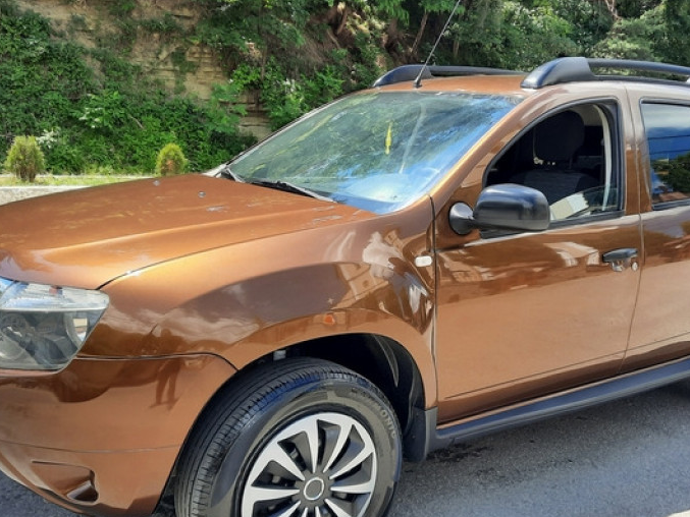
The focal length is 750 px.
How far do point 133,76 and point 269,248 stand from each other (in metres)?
15.0

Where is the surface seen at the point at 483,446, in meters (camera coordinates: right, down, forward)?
(0.71, 0.96, 3.81)

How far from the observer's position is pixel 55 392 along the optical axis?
2260 mm

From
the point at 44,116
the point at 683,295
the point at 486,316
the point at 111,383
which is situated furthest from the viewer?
the point at 44,116

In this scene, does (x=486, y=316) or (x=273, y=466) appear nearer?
(x=273, y=466)

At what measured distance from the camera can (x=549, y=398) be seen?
3336mm

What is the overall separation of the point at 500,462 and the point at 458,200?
1467mm

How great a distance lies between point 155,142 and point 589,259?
1384 centimetres

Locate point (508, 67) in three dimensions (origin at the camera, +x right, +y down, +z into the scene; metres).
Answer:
(4.41, -5.16, 20.26)

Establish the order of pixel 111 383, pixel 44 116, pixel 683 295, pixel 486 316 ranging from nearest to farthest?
pixel 111 383 → pixel 486 316 → pixel 683 295 → pixel 44 116

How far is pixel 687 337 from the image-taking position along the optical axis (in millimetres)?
3818

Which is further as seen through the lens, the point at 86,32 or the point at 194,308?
the point at 86,32

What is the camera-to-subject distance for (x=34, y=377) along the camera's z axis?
2.28 m

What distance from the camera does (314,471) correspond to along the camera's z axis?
102 inches

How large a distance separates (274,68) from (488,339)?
1548cm

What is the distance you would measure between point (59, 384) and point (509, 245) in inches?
67.7

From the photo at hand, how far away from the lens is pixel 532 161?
3.64 meters

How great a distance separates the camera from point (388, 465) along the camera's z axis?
109 inches

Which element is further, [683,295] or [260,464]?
[683,295]

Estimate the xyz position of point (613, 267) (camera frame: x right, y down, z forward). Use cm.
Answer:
(120, 4, 332)

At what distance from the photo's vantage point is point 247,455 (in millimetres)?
2412

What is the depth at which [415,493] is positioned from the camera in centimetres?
332

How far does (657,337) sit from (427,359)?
149 cm
